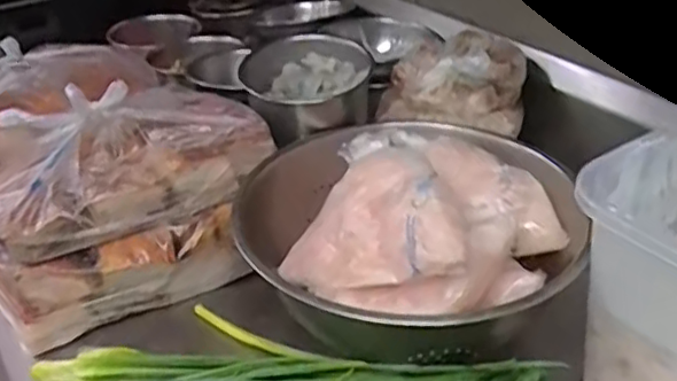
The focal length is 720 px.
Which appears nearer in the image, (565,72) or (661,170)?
(661,170)

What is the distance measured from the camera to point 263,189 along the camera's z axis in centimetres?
70.3

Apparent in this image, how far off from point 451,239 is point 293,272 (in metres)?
0.187

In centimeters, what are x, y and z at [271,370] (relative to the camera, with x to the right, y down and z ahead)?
(-5.7, 15.1, 60.3)

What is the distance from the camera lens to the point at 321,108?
2.639ft

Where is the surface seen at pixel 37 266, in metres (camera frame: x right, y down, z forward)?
(-0.279, 0.071, 0.663)

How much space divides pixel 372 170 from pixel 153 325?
288mm

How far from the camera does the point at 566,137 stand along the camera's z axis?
0.870 metres

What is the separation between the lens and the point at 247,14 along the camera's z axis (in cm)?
128.3

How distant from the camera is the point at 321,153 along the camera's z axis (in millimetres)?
758

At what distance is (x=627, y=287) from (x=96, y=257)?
0.465 m

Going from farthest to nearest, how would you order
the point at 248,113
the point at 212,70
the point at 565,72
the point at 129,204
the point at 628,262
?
the point at 212,70, the point at 565,72, the point at 248,113, the point at 129,204, the point at 628,262

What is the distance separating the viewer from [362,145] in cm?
73.1

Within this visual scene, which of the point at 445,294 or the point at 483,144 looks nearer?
the point at 445,294

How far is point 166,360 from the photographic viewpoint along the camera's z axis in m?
0.636

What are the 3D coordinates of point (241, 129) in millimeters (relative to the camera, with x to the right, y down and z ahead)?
(-101, -64, 747)

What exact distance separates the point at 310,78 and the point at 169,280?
311 mm

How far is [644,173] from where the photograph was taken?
0.599 meters

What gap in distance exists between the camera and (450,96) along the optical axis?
84.7 centimetres

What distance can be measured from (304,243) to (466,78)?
0.292 metres

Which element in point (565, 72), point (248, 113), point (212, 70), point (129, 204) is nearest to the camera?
point (129, 204)

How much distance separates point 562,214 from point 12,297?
54.2cm

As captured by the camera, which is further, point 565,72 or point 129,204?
point 565,72
